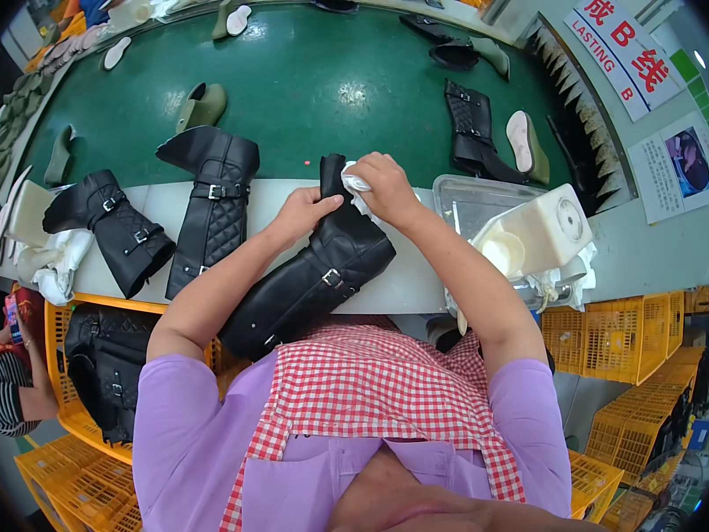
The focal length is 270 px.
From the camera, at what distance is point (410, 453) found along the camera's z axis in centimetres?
20.2

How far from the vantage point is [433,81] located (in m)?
0.656

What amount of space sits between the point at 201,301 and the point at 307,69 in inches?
25.97

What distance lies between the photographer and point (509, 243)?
18.53 inches

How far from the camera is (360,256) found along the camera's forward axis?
0.409m

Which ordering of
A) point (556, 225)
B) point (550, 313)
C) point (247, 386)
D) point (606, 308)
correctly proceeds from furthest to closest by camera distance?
point (550, 313) → point (606, 308) → point (556, 225) → point (247, 386)

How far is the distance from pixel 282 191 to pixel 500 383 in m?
0.472

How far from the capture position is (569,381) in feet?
4.761

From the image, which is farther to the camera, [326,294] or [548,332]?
[548,332]

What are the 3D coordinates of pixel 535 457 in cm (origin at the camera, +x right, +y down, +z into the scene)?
(17.3, 18.5, 16.9)

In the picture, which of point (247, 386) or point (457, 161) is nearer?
point (247, 386)

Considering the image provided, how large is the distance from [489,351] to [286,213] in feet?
1.118

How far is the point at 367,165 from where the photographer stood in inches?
14.38

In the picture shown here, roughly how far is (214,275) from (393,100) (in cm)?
60.7

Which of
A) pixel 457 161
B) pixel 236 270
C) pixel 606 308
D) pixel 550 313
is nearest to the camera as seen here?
pixel 236 270

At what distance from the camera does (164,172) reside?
0.506 meters

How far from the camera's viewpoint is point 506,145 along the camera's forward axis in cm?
66.4

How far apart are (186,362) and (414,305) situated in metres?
0.389

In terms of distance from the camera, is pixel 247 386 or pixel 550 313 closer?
pixel 247 386

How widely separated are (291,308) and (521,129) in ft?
2.530

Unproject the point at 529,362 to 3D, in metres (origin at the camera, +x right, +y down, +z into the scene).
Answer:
(0.203, 0.113, 0.255)

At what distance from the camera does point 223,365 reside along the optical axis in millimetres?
575

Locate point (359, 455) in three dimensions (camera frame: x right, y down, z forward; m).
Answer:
(0.004, 0.160, 0.190)
